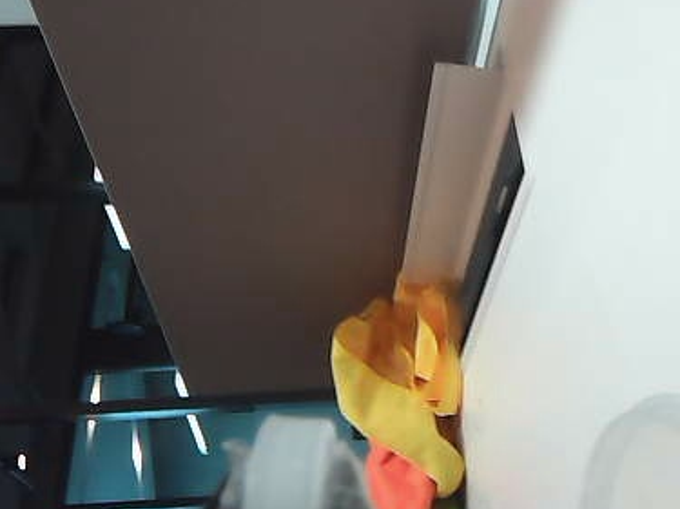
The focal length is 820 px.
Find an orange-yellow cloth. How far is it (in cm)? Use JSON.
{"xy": [392, 352], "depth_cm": 92.7}
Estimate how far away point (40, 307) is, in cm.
481.7
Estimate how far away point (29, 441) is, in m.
4.179
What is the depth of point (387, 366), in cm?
92.4
